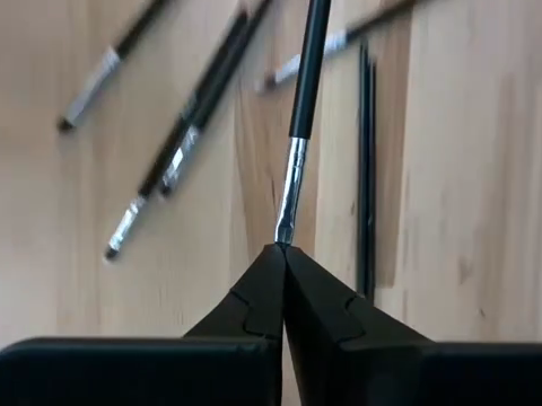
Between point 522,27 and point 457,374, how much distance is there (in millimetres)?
222

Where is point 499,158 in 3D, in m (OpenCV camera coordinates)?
(0.120, -0.023, 0.199)

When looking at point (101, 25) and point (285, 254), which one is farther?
point (101, 25)

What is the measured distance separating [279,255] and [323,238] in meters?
0.097

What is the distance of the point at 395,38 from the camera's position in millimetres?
189

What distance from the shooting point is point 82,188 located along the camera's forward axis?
6.99 inches

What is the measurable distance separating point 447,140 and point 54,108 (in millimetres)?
200

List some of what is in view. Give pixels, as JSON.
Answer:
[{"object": "paintbrush", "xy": [305, 102]}]

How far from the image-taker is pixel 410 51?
0.191 meters

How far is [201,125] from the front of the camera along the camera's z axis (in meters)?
0.178

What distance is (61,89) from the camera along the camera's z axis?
0.174 m

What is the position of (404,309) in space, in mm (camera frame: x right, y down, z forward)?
(71, 57, 198)

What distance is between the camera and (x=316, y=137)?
18.8 cm

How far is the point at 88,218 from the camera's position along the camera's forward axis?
0.586 ft

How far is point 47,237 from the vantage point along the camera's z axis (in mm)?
177

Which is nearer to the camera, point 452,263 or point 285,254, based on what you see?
point 285,254

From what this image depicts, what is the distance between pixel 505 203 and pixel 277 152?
124 mm

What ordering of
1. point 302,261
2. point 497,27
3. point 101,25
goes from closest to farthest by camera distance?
1. point 302,261
2. point 101,25
3. point 497,27
